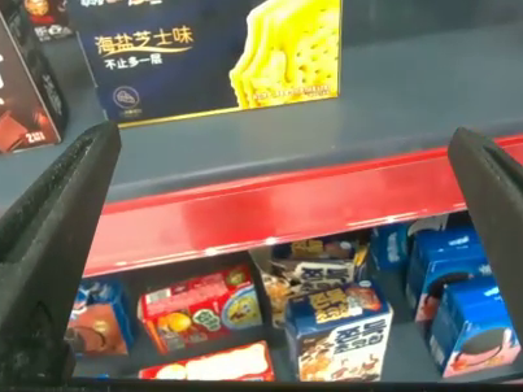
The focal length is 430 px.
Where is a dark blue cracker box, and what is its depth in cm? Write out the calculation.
Position in the image: (212, 35)
Edges: (81, 44), (341, 10)
Apparent span = sqrt((341 - 81)^2 + (44 - 10)^2) = 262 px
Actual span: about 16.1 cm
Depth = focal length * actual span / apparent span = 430 * 16.1 / 262 = 26.4 cm
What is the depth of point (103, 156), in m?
0.11
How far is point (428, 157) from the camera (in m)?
0.25
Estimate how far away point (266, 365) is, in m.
0.49
